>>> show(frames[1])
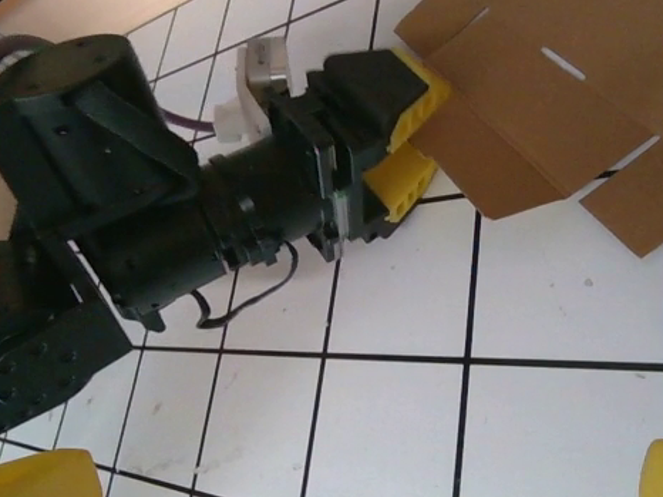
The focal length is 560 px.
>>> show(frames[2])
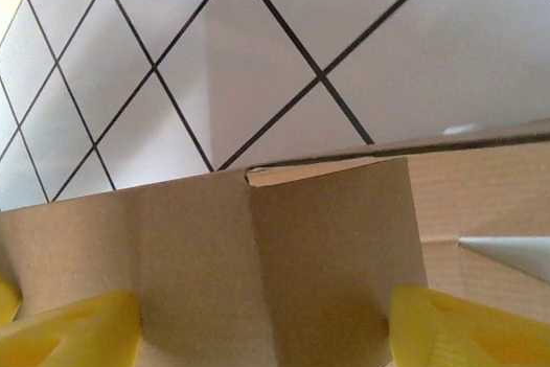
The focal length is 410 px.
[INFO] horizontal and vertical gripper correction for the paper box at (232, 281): left by 0.01 m, up by 0.02 m
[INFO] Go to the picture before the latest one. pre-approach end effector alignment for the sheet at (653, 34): right by 0.16 m, up by 0.05 m
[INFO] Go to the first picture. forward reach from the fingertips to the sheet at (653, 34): 0.26 m
